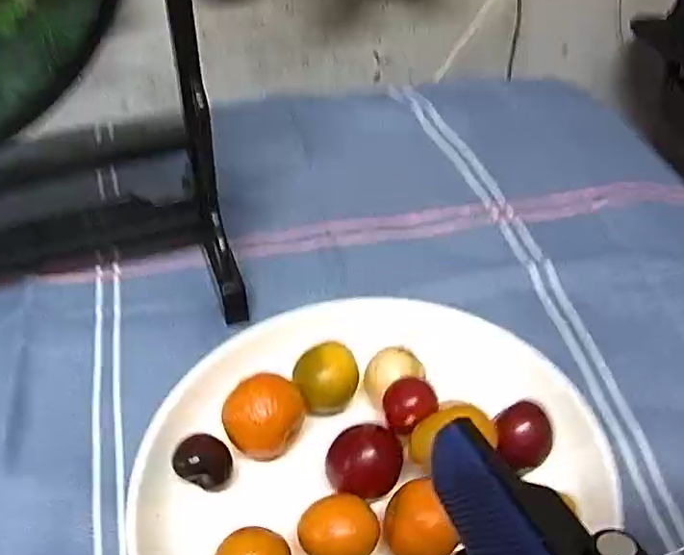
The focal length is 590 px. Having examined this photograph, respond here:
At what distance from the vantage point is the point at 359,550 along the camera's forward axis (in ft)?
0.853

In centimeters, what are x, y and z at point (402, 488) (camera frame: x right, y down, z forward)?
(3.2, 9.9, 26.9)

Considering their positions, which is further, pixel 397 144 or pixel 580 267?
pixel 397 144

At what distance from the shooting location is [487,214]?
459 millimetres

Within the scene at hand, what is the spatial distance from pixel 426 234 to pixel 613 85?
1100 mm

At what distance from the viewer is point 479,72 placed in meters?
1.132

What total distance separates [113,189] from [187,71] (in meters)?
0.193

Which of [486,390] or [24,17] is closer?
[24,17]

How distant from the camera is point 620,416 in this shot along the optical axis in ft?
1.115

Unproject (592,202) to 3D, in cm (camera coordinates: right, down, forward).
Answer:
(21.9, -6.0, 47.5)

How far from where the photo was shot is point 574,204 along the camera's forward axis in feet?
1.552

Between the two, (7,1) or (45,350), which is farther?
(45,350)

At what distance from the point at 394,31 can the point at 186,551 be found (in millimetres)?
1008

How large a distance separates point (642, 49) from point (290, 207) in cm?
116.6

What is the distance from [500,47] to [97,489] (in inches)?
43.40

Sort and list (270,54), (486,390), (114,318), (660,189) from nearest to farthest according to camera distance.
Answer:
(486,390) < (114,318) < (660,189) < (270,54)

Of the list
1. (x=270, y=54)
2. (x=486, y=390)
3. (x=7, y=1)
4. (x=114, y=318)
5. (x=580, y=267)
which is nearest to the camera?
(x=7, y=1)

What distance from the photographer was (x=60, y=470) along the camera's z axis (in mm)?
298

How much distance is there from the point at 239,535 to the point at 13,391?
189 millimetres

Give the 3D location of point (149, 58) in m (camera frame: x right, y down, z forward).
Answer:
(-0.331, -0.395, 0.963)

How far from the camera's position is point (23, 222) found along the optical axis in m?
0.368

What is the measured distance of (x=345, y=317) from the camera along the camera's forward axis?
0.363m

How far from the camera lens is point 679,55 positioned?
975mm
